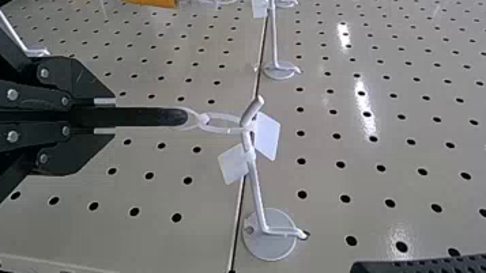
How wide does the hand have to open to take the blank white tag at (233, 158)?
1.2 cm

